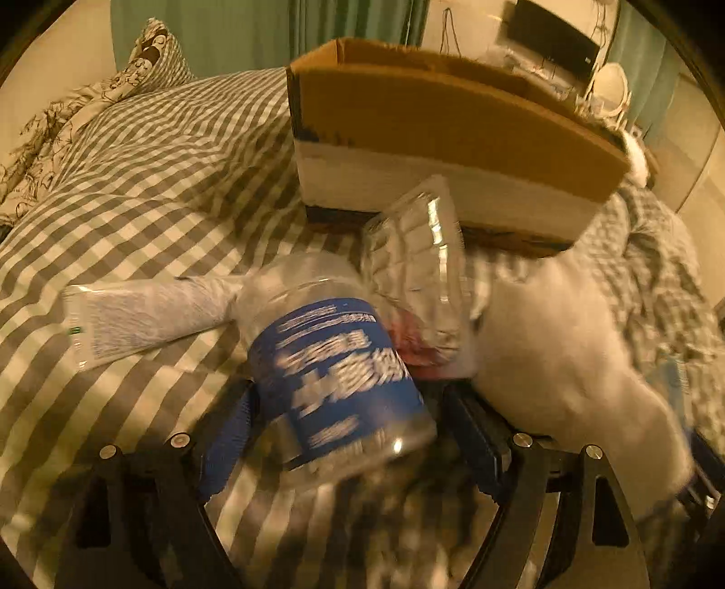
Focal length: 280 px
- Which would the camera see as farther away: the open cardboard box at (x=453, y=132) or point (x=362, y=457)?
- Probably the open cardboard box at (x=453, y=132).
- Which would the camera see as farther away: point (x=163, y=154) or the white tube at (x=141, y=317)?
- Probably point (x=163, y=154).
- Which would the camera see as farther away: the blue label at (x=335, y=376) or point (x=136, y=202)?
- Probably point (x=136, y=202).
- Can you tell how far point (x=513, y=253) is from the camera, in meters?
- Estimated at 0.183 m.
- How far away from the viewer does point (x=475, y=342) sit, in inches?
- Approximately 3.9 in.
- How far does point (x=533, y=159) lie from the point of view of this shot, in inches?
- I'd estimate 4.3 in.
